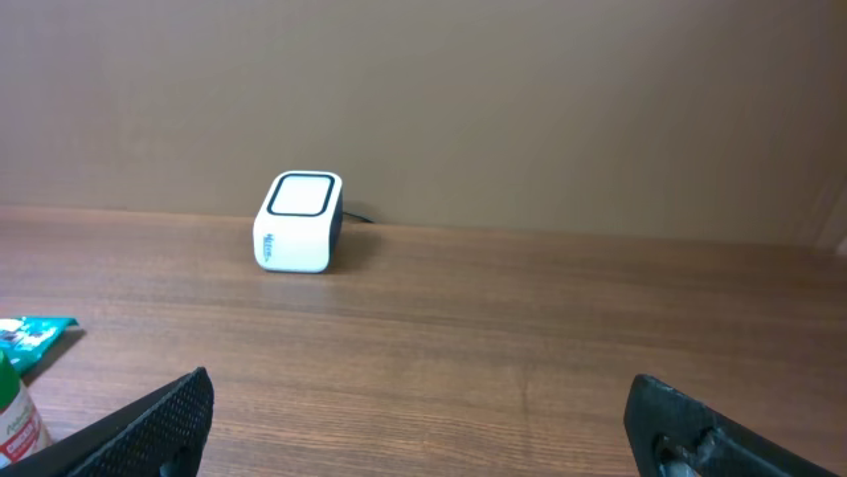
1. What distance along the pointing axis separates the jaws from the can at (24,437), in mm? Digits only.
101
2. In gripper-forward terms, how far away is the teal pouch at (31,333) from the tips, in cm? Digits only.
22.7
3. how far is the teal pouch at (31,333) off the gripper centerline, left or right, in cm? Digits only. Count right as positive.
-33.9
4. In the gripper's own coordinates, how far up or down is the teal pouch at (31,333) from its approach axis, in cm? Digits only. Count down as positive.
15.8
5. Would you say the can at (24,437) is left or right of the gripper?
left
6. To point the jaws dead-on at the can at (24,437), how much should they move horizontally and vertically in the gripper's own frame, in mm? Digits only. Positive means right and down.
-227, 135
